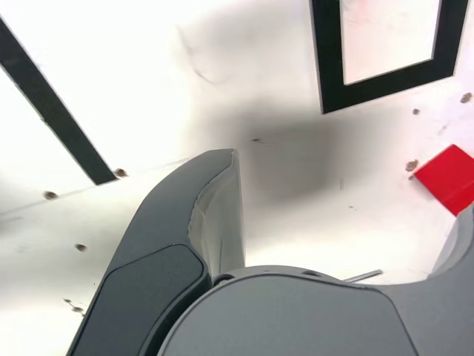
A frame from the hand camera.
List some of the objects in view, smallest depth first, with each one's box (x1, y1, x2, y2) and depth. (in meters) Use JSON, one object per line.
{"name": "black strip", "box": [0, 18, 116, 185], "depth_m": 0.174}
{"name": "black strip", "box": [312, 0, 469, 113], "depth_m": 0.209}
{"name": "red block", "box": [414, 145, 474, 215], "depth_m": 0.238}
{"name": "metal rod", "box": [343, 269, 383, 283], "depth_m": 0.356}

